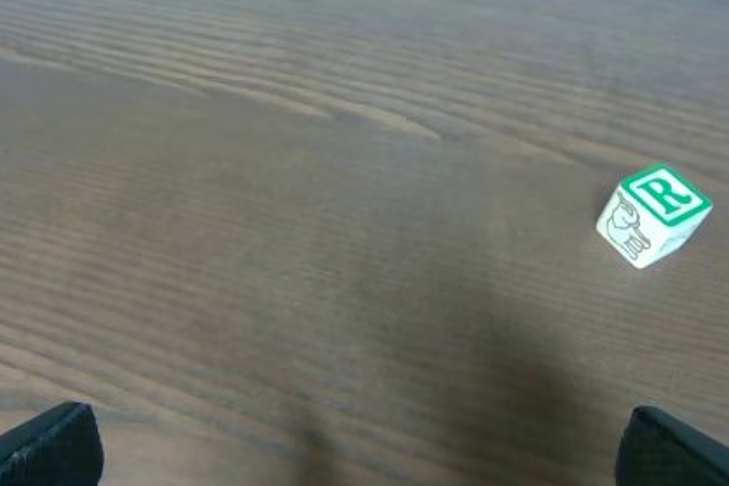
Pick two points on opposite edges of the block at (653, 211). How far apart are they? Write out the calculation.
Actual size ≈ 4.2 cm
Edge pixels: (619, 251), (683, 177)
Size in pixels = √((683 − 619)² + (251 − 177)²) = 98 px
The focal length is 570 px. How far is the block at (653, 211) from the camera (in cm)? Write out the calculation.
Distance = focal length × actual size / size in pixels = 570 × 4.2 / 98 = 24.4 cm
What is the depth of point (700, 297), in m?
0.248
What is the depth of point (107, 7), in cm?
37.4
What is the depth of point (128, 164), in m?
0.287
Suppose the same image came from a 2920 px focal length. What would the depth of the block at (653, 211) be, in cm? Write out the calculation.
Distance = focal length × actual size / size in pixels = 2920 × 4.2 / 98 = 125.1 cm
